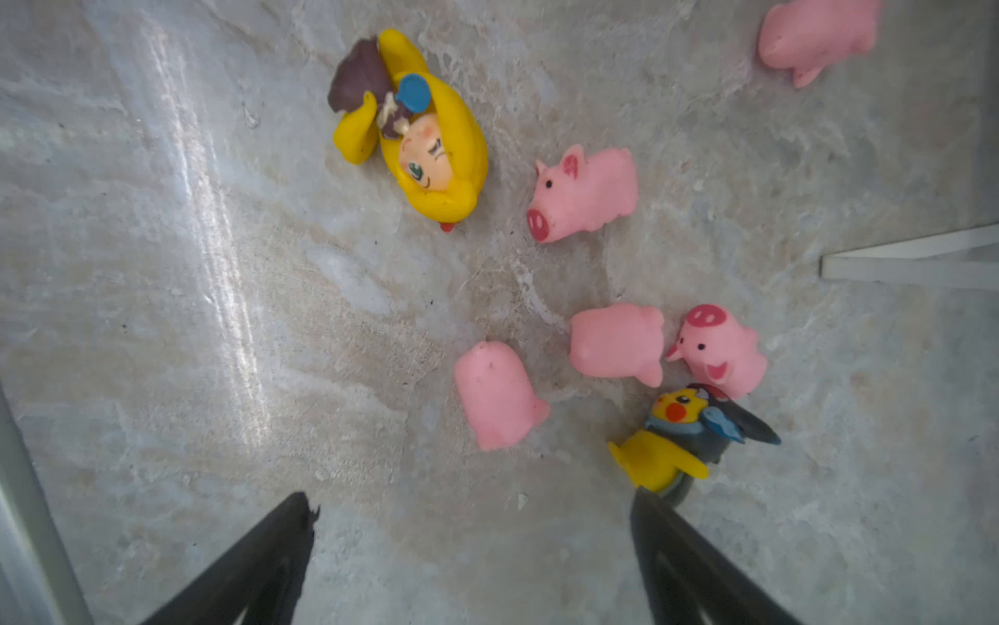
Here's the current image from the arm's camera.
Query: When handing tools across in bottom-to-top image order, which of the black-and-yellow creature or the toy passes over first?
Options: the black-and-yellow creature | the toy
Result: the black-and-yellow creature
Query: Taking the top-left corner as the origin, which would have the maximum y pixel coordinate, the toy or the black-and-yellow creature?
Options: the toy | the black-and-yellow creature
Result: the black-and-yellow creature
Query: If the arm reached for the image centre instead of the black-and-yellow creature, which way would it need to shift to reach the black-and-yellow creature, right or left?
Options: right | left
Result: right
